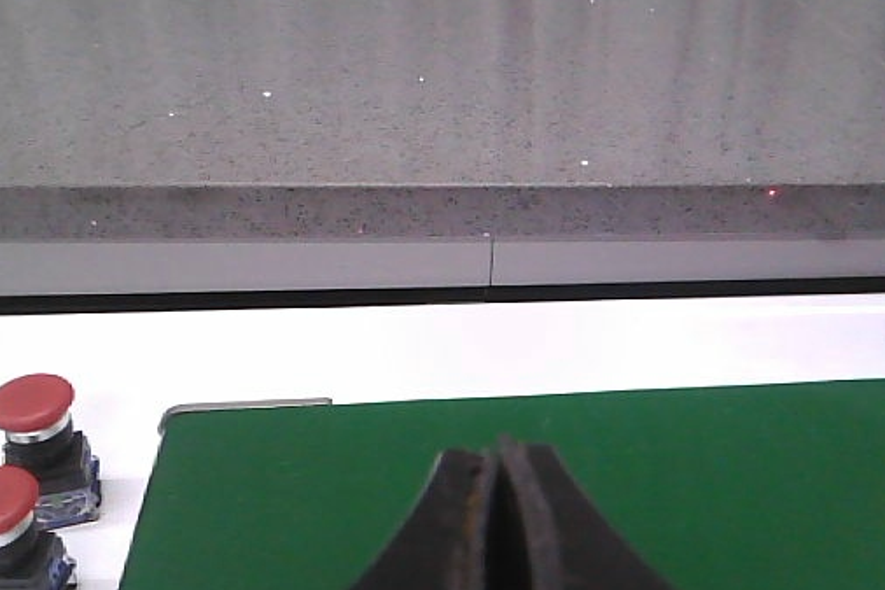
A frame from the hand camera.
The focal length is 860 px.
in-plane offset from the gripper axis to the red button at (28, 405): Left by 8.3 inches, down by 4.4 inches
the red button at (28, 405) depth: 15.8 inches
